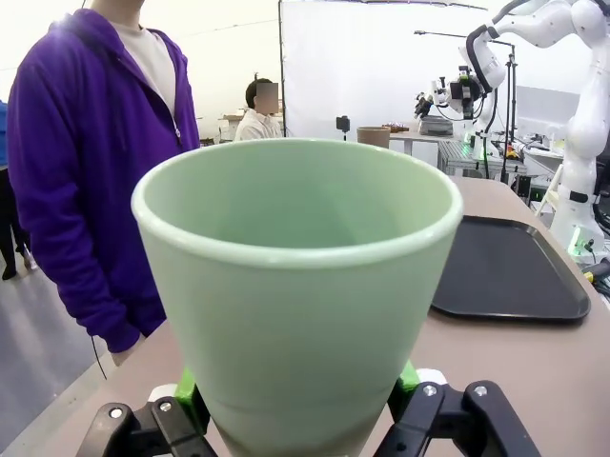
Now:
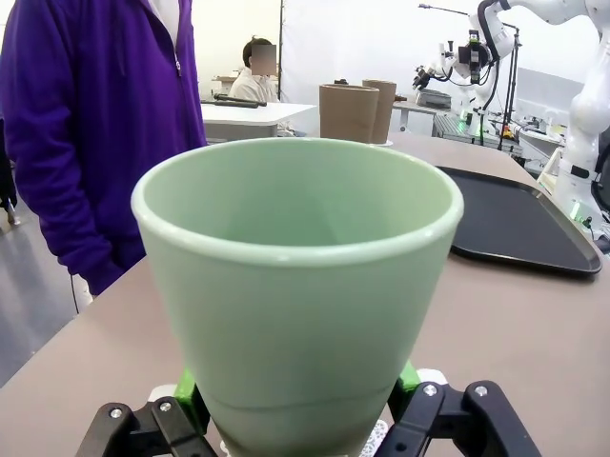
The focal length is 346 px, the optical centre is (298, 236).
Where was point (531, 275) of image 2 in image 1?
[516, 327]
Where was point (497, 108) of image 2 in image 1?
[499, 127]
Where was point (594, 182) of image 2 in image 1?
[594, 204]
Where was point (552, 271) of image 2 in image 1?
[538, 320]
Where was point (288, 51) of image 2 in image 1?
[290, 88]
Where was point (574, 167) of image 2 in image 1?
[572, 192]
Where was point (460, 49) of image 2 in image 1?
[452, 85]
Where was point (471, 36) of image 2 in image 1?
[461, 73]
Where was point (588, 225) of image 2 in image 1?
[590, 248]
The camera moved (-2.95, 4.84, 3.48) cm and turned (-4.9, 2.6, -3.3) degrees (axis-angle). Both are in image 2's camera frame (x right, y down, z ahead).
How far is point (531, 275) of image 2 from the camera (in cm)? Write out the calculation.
In image 1: (516, 327)
Lens distortion: too large to triangulate
Depth by eye: about 33.9 cm
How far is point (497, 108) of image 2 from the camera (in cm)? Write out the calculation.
In image 1: (499, 127)
Lens distortion: too large to triangulate
Depth by eye: about 231.1 cm
